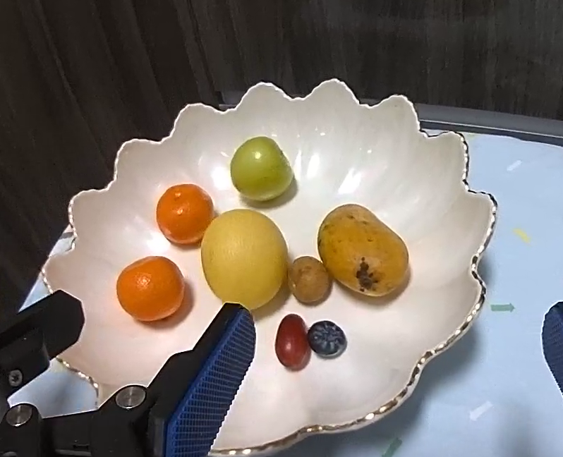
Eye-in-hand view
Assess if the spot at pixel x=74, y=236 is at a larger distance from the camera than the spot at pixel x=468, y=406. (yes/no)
Yes
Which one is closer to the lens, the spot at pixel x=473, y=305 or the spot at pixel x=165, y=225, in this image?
The spot at pixel x=473, y=305
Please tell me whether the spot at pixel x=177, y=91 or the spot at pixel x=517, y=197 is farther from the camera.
The spot at pixel x=177, y=91
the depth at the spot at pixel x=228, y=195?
About 35.5 cm
